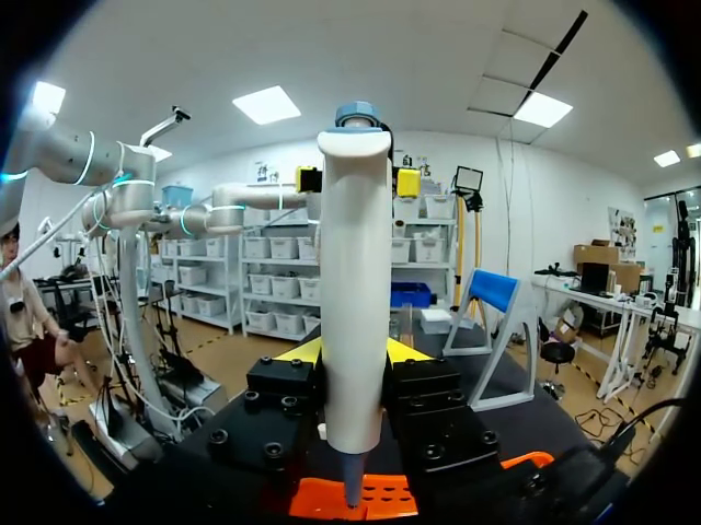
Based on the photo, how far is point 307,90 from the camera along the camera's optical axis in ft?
6.037

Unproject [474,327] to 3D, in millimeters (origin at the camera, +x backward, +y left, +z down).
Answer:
(-829, -496, 300)

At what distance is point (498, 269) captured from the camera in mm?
2443

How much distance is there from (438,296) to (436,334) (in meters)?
1.892

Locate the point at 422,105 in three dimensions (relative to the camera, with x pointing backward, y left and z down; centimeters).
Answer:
(-204.4, -73.1, -161.8)

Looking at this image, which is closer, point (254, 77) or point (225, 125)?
point (254, 77)

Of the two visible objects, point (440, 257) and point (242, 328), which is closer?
point (440, 257)

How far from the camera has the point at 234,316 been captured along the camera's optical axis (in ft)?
8.730

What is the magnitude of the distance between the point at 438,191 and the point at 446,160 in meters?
0.450

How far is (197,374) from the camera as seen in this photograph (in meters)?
0.930

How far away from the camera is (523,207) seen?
2381mm

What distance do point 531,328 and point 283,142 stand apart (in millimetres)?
3431

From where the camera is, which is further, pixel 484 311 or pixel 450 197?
pixel 450 197

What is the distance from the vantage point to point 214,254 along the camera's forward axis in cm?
250.4

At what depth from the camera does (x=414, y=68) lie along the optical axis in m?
1.457

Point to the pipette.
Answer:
[353, 283]

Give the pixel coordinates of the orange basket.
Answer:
(377, 499)

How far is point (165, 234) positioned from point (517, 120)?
3339mm

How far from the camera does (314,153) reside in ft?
9.352
